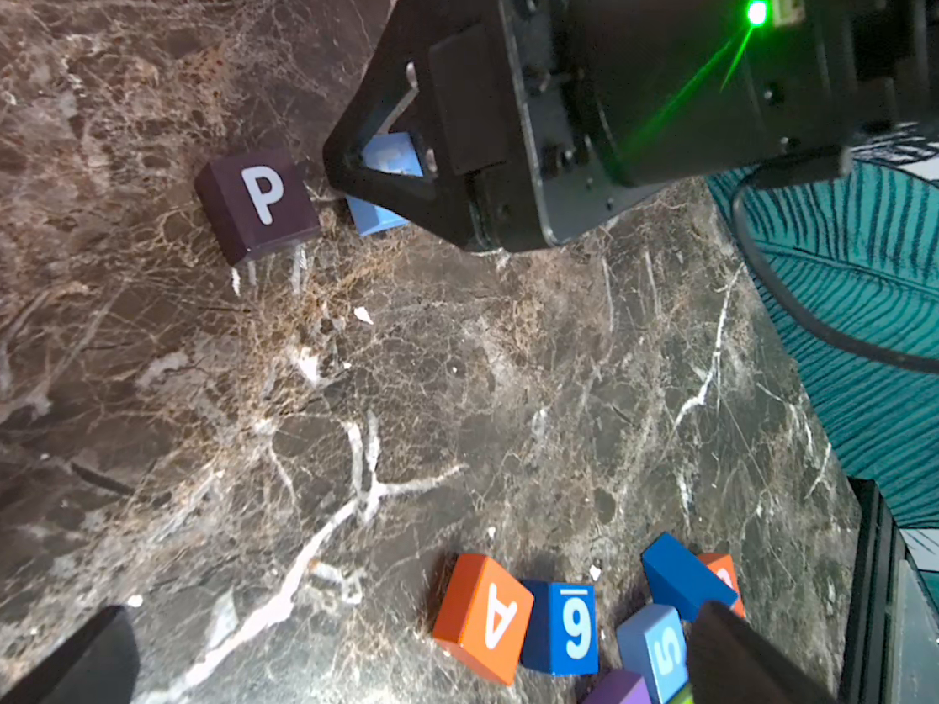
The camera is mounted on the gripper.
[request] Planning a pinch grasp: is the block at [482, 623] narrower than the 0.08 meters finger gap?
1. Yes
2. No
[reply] 1. Yes
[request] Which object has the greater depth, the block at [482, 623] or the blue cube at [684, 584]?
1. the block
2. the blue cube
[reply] 2. the blue cube
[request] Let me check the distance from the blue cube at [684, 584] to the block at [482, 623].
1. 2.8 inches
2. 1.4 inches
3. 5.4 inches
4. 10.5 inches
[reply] 3. 5.4 inches
